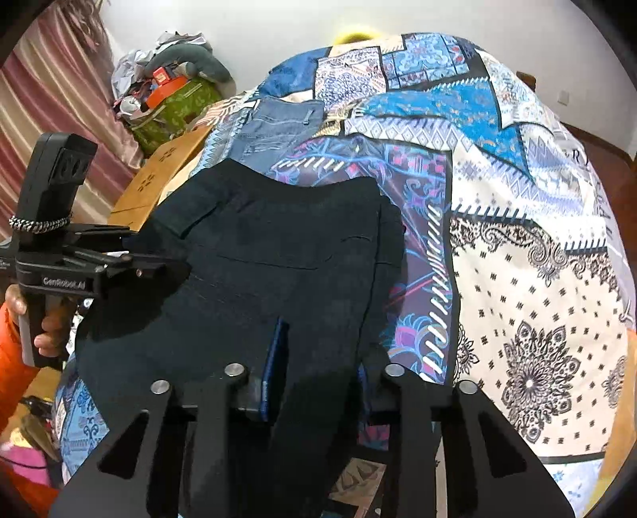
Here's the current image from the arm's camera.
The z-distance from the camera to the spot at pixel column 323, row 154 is 23.7 cm.
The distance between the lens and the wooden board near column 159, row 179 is 58.7 cm.
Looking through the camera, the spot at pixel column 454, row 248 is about 18.5 cm away.
